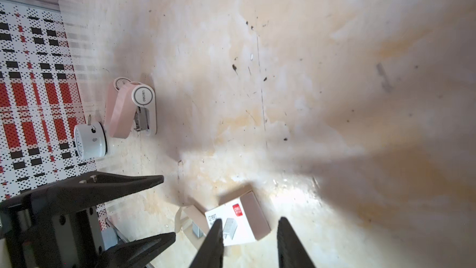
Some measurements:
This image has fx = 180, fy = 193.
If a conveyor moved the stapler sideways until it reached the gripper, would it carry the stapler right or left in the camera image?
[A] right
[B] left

A

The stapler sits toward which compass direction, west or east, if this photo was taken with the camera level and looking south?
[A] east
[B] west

A

